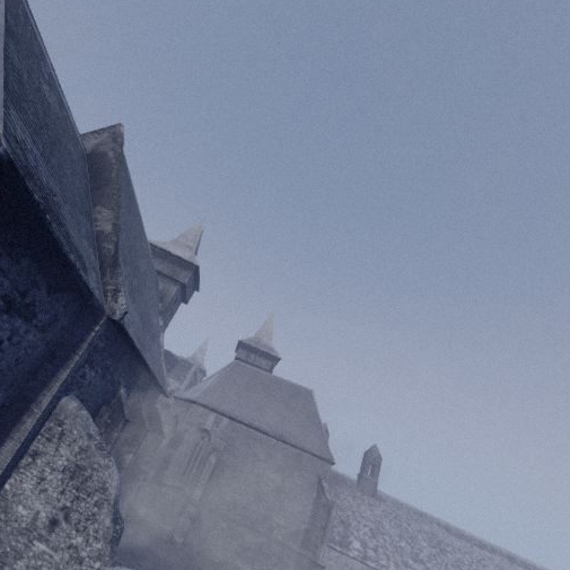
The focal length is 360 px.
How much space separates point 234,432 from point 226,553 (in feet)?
21.3

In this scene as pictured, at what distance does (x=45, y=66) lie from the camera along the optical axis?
8722 mm

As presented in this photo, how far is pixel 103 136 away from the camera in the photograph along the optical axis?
502 inches

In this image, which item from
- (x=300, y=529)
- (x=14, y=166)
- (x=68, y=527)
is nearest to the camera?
(x=14, y=166)

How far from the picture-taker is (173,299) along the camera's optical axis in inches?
963

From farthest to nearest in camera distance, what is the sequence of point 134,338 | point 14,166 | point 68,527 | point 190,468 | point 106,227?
1. point 190,468
2. point 134,338
3. point 106,227
4. point 68,527
5. point 14,166

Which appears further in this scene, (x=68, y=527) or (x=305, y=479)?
(x=305, y=479)

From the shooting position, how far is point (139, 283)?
15700mm

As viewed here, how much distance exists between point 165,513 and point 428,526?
29.5m

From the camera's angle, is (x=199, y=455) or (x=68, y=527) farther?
(x=199, y=455)

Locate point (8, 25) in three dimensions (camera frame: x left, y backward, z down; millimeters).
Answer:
(5241, -6280, -4908)

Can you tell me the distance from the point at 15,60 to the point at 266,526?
24.7 metres

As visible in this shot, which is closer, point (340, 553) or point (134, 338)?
point (134, 338)

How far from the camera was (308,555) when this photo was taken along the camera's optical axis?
68.6 ft

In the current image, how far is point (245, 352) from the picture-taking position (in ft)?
115

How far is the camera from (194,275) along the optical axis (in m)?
25.8

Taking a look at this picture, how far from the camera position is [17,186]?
582 centimetres

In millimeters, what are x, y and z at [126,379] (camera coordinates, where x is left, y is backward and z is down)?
(6393, -14065, 3780)

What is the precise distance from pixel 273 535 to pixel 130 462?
36.2ft

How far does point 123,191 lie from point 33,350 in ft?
23.8

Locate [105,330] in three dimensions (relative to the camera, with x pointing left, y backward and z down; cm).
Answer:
(529, -1018, 131)

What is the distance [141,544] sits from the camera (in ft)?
59.4

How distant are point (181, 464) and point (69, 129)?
21.1 metres
